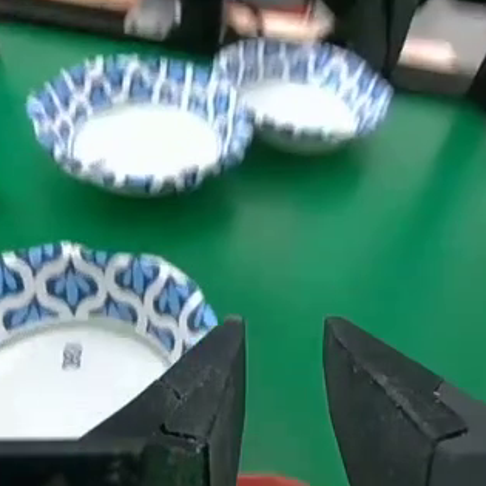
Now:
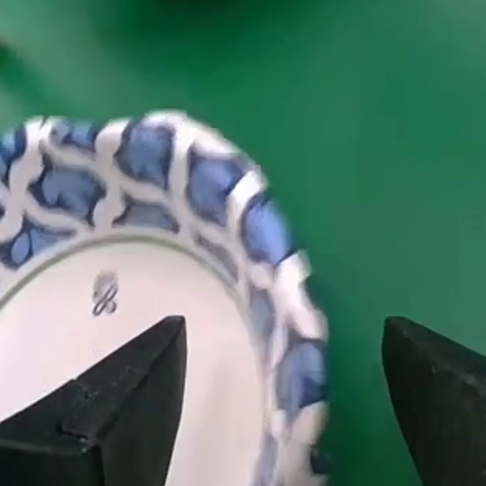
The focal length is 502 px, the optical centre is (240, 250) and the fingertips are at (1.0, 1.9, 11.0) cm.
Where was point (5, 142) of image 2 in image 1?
[46, 250]
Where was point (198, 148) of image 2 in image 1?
[172, 277]
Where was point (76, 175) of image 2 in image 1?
[83, 279]
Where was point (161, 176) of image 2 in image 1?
[141, 288]
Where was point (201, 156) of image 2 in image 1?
[173, 281]
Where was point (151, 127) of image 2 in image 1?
[146, 260]
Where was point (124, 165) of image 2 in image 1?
[118, 279]
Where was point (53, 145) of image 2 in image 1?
[80, 258]
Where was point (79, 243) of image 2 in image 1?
[59, 322]
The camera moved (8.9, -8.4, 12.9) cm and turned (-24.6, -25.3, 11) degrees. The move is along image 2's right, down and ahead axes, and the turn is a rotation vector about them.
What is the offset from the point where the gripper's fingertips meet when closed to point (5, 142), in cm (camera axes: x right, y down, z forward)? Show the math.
In image 1: (46, 250)
Lens distortion: small
Corrected for the turn = (46, 250) rotated by (24.6, 25.3, -11) degrees = (254, 44)
Parallax in x = 254 - 5 = 249 px
Pixels from centre = 254 - 240 = 14 px
Depth = (focal length * move right - pixels from centre * move ahead) / parallax = (502 * 8.9 - 14 * 12.9) / 249 = (4467.8 - 180.6) / 249 = 4287.2 / 249 = 17.2 cm
Right of the camera = (x - centre x) * depth / focal length = (5 - 240) * 17.2 / 502 = -8.1 cm
Down from the camera = (y - centre y) * depth / focal length = (142 - 250) * 17.2 / 502 = -3.7 cm
From the fingertips = (right, down, depth) - fingertips = (-8.1, -3.7, 17.2) - (1.0, 1.9, 11.0) = (-9.1, -5.6, 6.2) cm
Between the fingers? no
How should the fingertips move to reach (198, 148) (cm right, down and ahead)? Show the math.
In image 1: (172, 277)
Lens distortion: small
Corrected for the turn = (172, 277) rotated by (24.6, 25.3, -11) degrees = (389, 37)
Parallax in x = 389 - 198 = 191 px
Pixels from centre = 389 - 240 = 149 px
Depth = (focal length * move right - pixels from centre * move ahead) / parallax = (502 * 8.9 - 149 * 12.9) / 191 = (4467.8 - 1922.1) / 191 = 2545.7 / 191 = 13.3 cm
Right of the camera = (x - centre x) * depth / focal length = (198 - 240) * 13.3 / 502 = -1.1 cm
Down from the camera = (y - centre y) * depth / focal length = (148 - 250) * 13.3 / 502 = -2.7 cm
From the fingertips = (right, down, depth) - fingertips = (-1.1, -2.7, 13.3) - (1.0, 1.9, 11.0) = (-2.1, -4.6, 2.3) cm
Between the fingers? no
